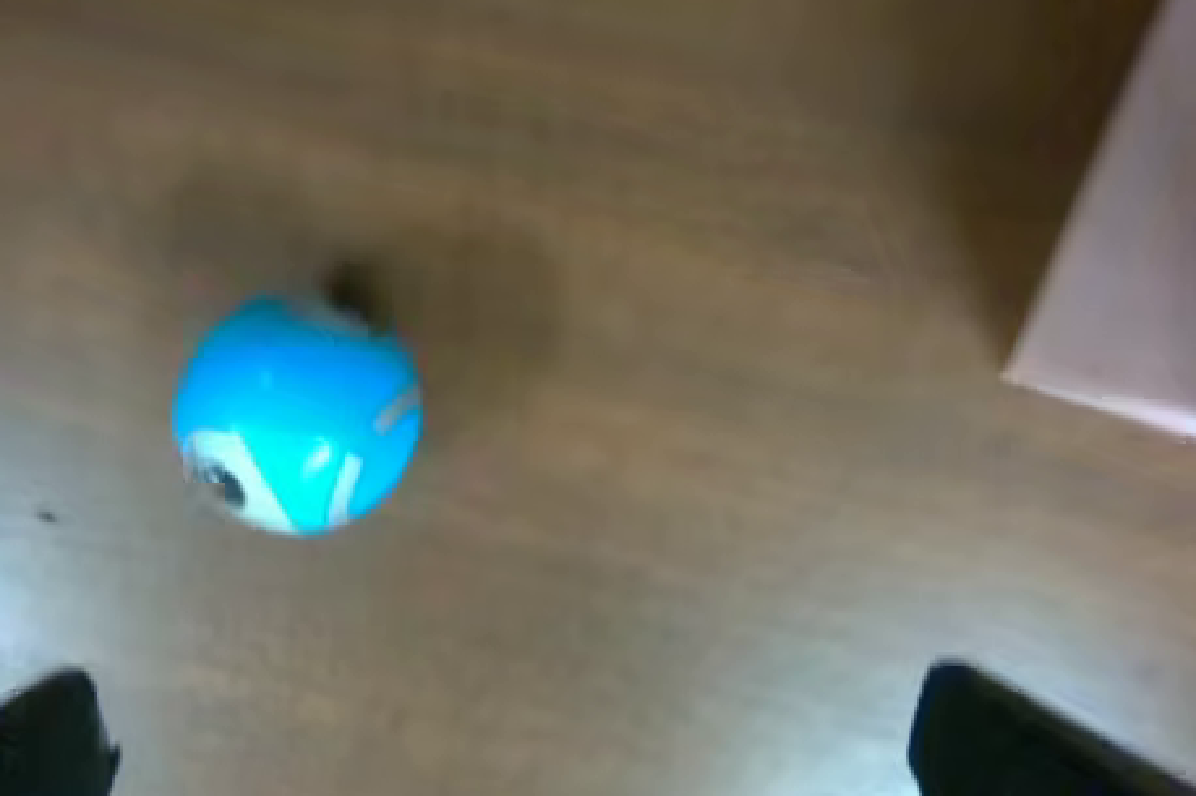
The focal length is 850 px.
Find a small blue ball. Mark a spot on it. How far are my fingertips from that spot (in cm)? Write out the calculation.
Where the fingertips would meet: pixel (512, 712), depth ≈ 9.5 cm
Small blue ball: pixel (301, 421), depth ≈ 19.2 cm
Ahead = object depth − fingertip depth = 19.2 − 9.5 = 9.7 cm
Right of the fingertips ≈ -4.9 cm
Down from the fingertips ≈ -3.2 cm
Straight-line distance = √(ahead² + right² + down²) = √(9.7² + (-4.9)² + (-3.2)²) = 11.3 cm
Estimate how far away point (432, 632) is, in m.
0.258
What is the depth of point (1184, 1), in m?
0.213
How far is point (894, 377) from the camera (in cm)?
24.3
